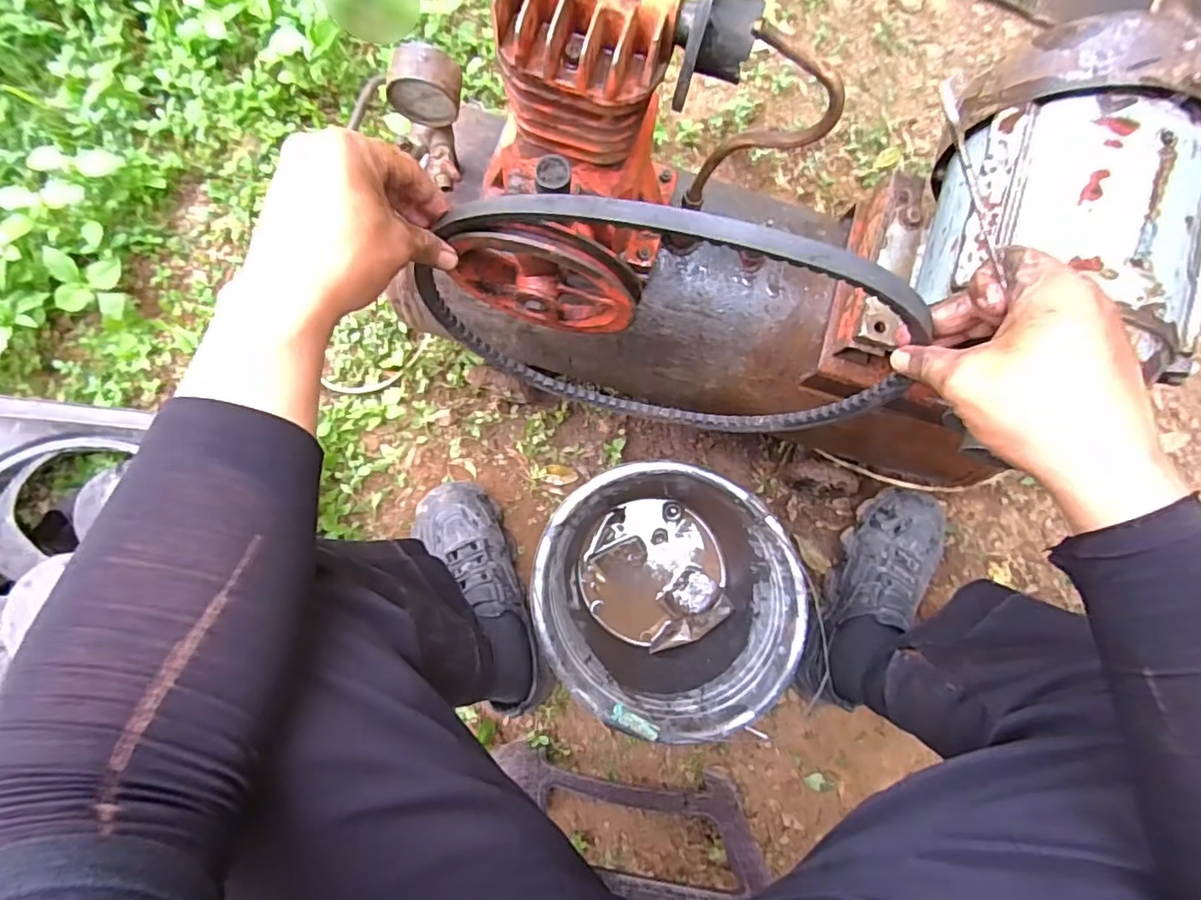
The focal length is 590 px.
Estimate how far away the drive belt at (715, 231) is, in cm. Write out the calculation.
Edges: (415, 283), (910, 384)
True size: about 38.9 cm
Size in pixels = sqrt((910 - 415)^2 + (384 - 283)^2) = 505 px
Distance = focal length * true size / size in pixels = 590 * 38.9 / 505 = 45.4 cm
